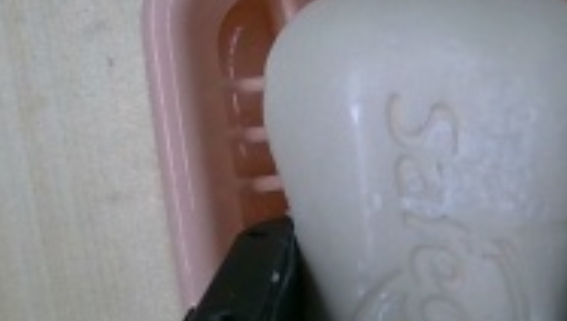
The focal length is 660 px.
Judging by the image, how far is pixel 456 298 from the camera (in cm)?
7.2

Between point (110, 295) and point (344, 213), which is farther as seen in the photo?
point (110, 295)

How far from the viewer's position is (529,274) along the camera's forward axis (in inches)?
2.87

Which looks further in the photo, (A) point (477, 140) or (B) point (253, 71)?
(B) point (253, 71)

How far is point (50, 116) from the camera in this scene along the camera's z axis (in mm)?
157

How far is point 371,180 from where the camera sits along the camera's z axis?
7.5 centimetres

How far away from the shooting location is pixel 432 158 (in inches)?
2.91

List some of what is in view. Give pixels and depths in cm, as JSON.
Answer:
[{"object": "white soap", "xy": [447, 231], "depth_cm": 7.3}, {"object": "pink dish", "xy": [186, 10], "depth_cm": 12.0}]

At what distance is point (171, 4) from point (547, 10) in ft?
0.21

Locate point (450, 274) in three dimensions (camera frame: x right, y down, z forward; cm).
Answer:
(1.9, 1.3, 7.3)

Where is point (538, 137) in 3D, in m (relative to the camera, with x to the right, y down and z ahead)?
(0.029, -0.003, 0.073)

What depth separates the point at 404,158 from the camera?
0.07m

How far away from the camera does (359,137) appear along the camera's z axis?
76mm

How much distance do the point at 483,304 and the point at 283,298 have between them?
0.02 metres

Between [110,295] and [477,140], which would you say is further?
[110,295]

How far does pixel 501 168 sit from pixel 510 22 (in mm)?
18

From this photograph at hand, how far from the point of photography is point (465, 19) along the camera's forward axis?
0.08 m

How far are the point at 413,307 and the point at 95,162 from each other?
0.328 feet
